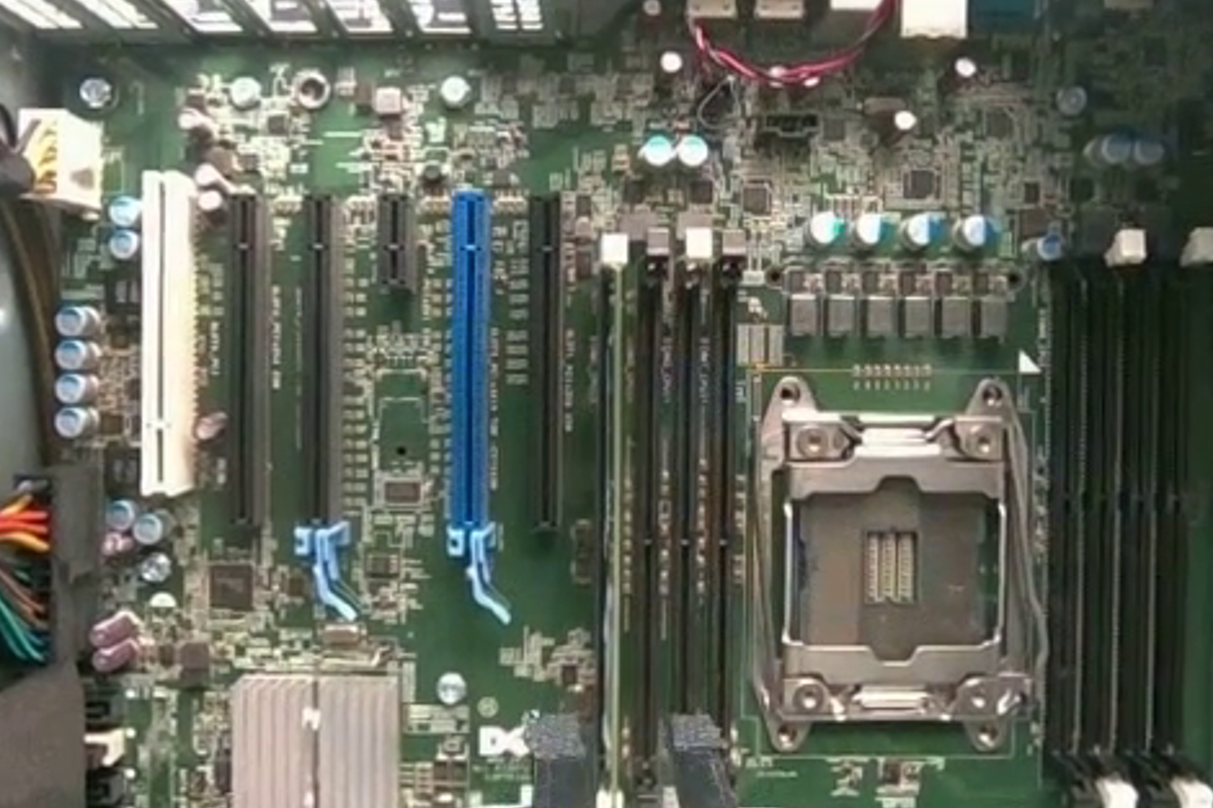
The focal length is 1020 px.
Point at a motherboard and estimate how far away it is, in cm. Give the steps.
Position in the image: (612, 383)
Endpoints: (86, 454), (1198, 454)
Size in the image = 1198 - 86 = 1112 px
Actual size ≈ 30.8 cm
Depth = focal length · actual size / size in the image = 1020 · 30.8 / 1112 = 28.3 cm
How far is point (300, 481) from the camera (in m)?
0.28
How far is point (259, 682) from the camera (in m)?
0.28
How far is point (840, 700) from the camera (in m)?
0.28
